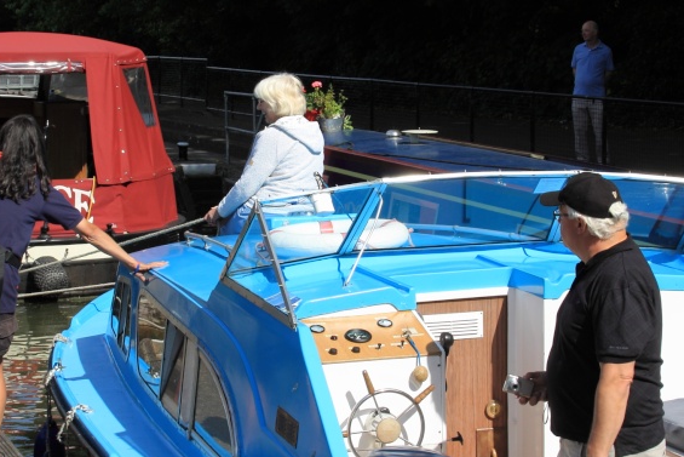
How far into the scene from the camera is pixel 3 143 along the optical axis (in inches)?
215

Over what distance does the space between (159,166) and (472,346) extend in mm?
9484

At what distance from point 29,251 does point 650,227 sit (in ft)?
27.9

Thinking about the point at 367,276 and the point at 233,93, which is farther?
the point at 233,93

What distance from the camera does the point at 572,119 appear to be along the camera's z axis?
1461 centimetres

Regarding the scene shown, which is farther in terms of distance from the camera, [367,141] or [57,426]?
[367,141]

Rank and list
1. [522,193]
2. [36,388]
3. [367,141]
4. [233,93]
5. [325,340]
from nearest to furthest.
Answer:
[325,340], [522,193], [36,388], [367,141], [233,93]

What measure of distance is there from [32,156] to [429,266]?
1829 millimetres

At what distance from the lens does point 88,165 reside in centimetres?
1462

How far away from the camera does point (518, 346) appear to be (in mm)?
4830

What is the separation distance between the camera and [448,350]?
15.5ft

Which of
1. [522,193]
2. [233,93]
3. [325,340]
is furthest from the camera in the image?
[233,93]

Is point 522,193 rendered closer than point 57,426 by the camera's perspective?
Yes

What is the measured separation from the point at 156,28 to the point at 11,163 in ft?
111

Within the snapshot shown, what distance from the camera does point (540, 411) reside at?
15.5ft

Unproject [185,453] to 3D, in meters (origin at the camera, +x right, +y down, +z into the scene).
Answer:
(-0.70, 1.01, 5.65)

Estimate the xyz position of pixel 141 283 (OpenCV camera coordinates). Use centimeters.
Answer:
(-108, 29, 669)

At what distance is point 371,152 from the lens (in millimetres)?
13252

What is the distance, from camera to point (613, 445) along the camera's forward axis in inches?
151

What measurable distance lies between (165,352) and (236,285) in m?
1.07

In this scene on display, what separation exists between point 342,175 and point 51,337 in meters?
3.66

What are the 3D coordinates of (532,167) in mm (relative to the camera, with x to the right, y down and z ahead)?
(1857, -593, 12199)

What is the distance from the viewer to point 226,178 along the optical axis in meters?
19.5
